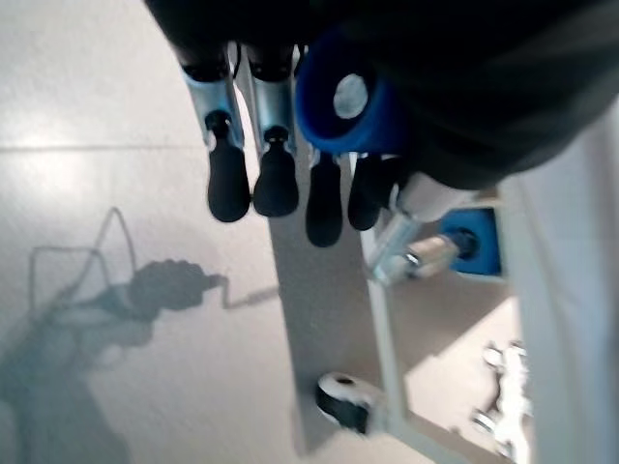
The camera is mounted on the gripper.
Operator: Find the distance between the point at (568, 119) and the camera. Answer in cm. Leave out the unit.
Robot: 5.8
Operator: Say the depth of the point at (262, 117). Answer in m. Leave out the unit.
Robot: 0.119
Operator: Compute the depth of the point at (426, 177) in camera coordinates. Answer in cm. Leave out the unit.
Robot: 8.4
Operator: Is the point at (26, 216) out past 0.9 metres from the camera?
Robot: nope
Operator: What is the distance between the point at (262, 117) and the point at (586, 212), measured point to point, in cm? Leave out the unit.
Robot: 19.0
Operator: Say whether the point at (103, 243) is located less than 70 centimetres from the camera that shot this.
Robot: yep
